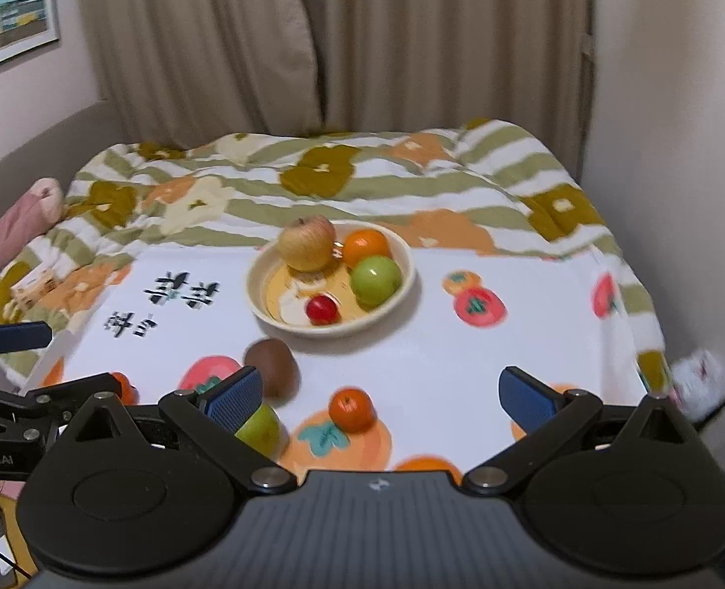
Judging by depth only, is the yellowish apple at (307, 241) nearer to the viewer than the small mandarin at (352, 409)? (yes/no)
no
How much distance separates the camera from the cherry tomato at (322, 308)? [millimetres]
380 millimetres
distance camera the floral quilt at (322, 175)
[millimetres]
1042 millimetres
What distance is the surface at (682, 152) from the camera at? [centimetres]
60.0 centimetres
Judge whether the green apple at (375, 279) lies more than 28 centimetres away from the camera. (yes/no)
yes
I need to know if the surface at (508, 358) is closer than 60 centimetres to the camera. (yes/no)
yes
